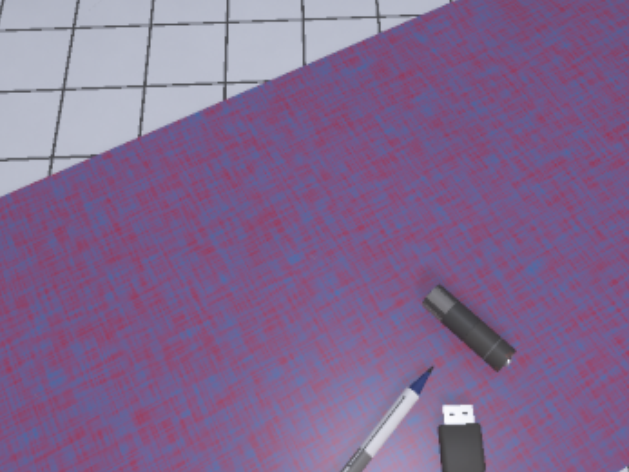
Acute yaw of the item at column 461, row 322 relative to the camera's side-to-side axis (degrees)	46
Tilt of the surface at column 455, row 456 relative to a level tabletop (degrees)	1
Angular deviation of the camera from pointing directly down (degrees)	26
